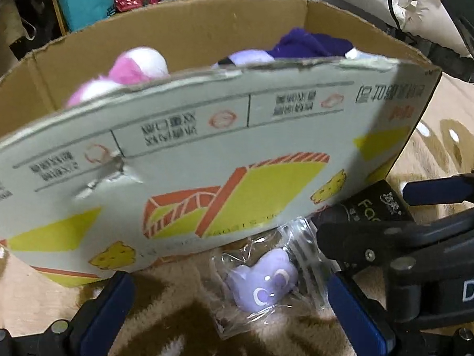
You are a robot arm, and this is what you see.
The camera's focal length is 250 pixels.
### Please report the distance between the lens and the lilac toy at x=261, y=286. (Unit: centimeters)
Maybe 13.1 cm.

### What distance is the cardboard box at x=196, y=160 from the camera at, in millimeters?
I'd say 83 mm.

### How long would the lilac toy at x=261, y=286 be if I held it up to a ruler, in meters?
Around 0.039 m long.

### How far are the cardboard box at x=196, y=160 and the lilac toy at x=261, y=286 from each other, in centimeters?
About 8.2 cm.

